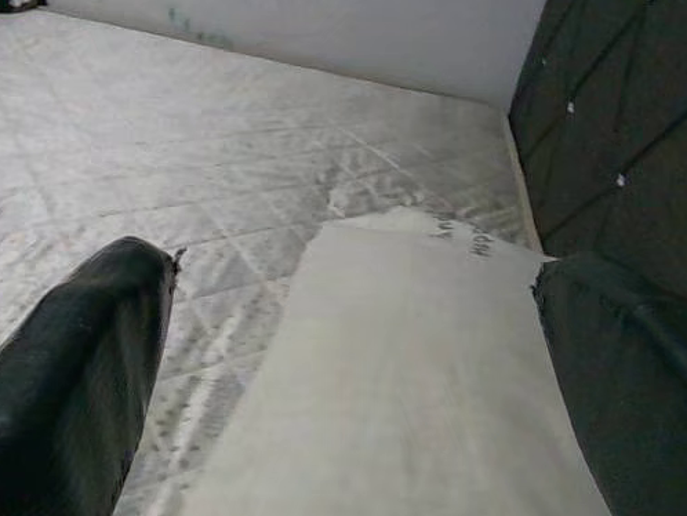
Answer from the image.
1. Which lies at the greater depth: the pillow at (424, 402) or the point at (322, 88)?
the point at (322, 88)
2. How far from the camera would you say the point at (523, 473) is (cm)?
about 32.5 centimeters
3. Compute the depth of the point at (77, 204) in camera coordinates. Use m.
about 0.734 meters
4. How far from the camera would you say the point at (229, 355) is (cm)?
about 57.9 centimeters
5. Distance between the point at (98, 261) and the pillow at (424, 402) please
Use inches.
about 12.1 inches
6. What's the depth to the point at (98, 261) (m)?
about 0.081 meters
